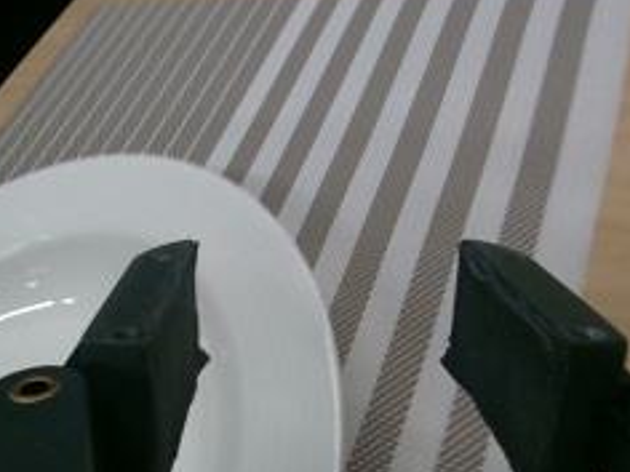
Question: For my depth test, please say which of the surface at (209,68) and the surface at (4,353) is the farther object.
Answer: The surface at (209,68).

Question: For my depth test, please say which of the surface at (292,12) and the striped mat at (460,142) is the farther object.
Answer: The surface at (292,12).

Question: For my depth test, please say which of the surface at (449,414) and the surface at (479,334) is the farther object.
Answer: The surface at (449,414).

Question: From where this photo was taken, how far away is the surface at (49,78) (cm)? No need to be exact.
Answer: 33 cm.

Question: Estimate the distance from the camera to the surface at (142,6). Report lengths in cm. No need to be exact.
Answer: 34 cm.

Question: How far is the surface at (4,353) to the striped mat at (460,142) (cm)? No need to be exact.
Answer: 19 cm.

